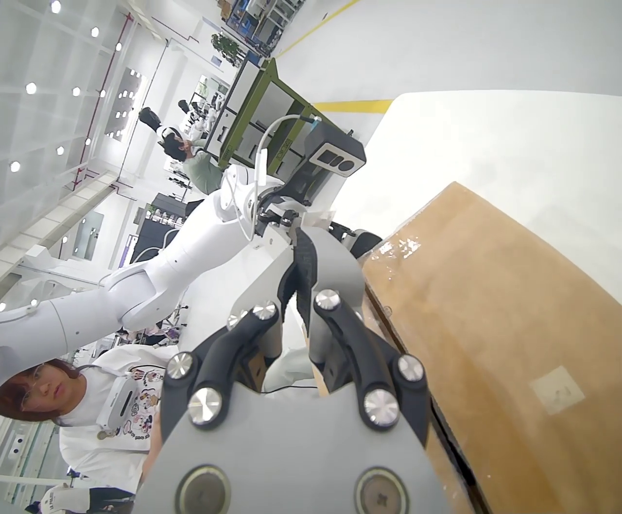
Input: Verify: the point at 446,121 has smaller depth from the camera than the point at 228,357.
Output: No.
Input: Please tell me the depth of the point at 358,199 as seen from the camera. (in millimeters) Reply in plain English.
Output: The camera's distance to the point at 358,199 comes out to 527 mm.
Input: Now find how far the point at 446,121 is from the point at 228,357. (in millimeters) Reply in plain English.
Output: The direct distance between the point at 228,357 and the point at 446,121 works out to 498 mm.
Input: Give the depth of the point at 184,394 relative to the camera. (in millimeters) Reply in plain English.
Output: The range from the camera to the point at 184,394 is 61 mm.
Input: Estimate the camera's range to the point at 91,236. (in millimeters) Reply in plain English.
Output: In this image, the depth of the point at 91,236 is roughly 5098 mm.
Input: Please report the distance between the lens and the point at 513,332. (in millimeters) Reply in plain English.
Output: Measured from the camera, the point at 513,332 is 134 mm away.
